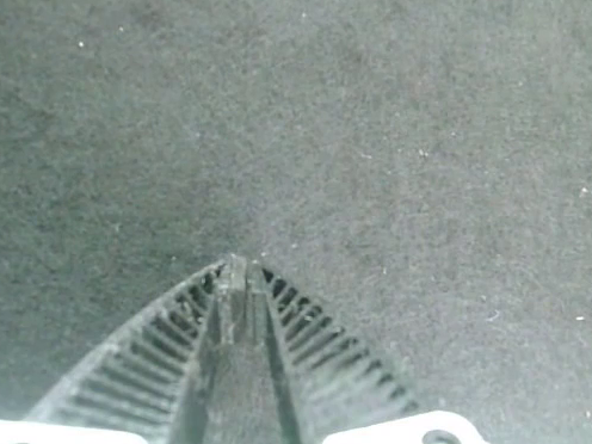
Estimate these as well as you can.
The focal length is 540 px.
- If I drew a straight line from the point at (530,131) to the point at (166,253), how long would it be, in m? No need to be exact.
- They're about 0.10 m apart.
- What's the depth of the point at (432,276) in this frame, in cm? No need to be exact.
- Depth: 14 cm.
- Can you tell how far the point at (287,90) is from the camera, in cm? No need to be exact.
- That's 14 cm.
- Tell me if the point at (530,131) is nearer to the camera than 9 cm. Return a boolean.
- False
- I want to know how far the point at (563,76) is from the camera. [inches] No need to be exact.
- Depth: 6 in.
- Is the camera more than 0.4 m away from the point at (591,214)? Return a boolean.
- False
